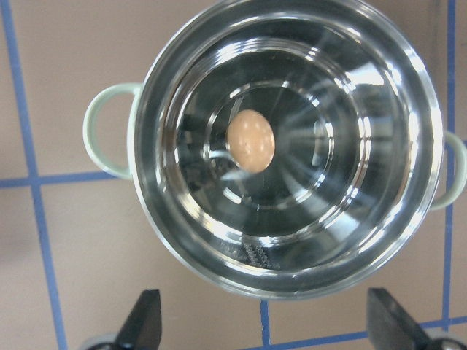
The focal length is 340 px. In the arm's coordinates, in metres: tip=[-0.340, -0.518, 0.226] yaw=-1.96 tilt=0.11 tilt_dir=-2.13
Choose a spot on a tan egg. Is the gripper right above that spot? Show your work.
Tan egg: at (250, 135)
Going straight down, the gripper lands at: (227, 211)
Gap right in the image ≈ 0.022 m
Gap up in the image ≈ 0.076 m
Image right, in the arm's axes = (cos(yaw), sin(yaw)) = (cos(-1.96), sin(-1.96)) = (-0.379, -0.925)
Image up, in the arm's axes = (-sin(yaw), cos(yaw)) = (0.925, -0.379)
Move = gap right · image right + gap up · image up = 0.022 · (-0.379, -0.925) + 0.076 · (0.925, -0.379) = (0.062, -0.049) m
New position = tip + move = (-0.340, -0.518) + (0.062, -0.049) = (-0.278, -0.567) m
Distance to move = √(0.062² + (-0.049)²) = 0.079 m
Lined up (within 0.02 m)? 0.079 ≥ 0.02, so no
